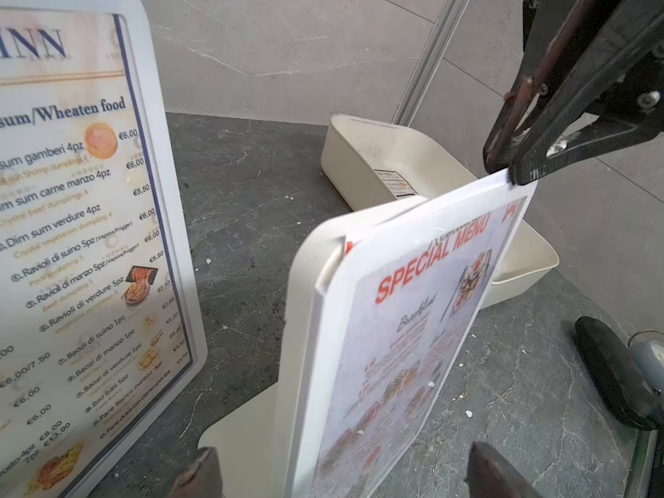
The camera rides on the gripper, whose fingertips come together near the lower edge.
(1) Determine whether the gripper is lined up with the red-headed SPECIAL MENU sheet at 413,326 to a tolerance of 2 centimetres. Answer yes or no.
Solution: No.
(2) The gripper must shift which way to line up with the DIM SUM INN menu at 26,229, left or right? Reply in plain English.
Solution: Measured against the claw, the DIM SUM INN menu at 26,229 lies left.
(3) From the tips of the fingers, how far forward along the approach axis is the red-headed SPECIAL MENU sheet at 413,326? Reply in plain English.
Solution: The fingertips would draw level with the red-headed SPECIAL MENU sheet at 413,326 after a forward move of 4.9 centimetres.
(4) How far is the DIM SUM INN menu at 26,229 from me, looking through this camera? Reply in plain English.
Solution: The camera is separated from the DIM SUM INN menu at 26,229 by 12.3 centimetres.
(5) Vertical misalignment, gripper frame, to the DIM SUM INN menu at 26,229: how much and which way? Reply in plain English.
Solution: The up/down offset of the DIM SUM INN menu at 26,229 from the tool axis, in the gripper's own frame, is 4.9 centimetres up.
